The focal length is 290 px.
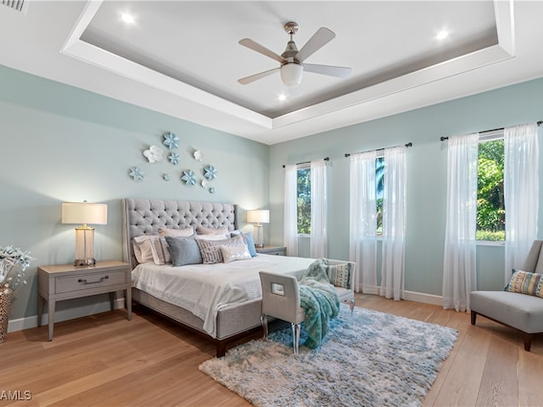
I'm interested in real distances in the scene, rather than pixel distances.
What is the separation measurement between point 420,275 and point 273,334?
8.15ft

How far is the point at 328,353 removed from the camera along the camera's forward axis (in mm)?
2543

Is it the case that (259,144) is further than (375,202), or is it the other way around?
(259,144)

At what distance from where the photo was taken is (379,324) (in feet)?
10.7

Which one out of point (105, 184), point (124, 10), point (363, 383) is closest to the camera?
point (363, 383)

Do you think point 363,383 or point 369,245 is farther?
point 369,245

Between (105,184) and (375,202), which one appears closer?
(105,184)

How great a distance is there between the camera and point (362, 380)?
84.2 inches

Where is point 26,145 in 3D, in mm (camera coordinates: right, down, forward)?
(-2717, -649, 3252)

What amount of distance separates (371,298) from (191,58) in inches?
160

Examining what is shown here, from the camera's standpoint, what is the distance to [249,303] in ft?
8.88

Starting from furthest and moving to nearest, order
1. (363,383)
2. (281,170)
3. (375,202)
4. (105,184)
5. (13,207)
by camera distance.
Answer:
(281,170) → (375,202) → (105,184) → (13,207) → (363,383)

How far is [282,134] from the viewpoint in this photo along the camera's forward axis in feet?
18.2

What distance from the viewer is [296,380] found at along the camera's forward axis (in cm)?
214

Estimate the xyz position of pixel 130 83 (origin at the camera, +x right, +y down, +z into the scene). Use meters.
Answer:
(-1.66, -1.42, 3.46)

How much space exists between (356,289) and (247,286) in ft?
8.73

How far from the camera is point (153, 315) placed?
3.67 meters

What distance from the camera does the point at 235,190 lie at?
5528 millimetres

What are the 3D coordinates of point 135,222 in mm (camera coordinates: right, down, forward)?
(-1848, 258, 3985)

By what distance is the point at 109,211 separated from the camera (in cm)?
387

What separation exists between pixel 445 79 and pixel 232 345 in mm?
3678

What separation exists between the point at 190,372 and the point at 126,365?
0.56m

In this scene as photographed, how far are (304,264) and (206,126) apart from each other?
2.92m
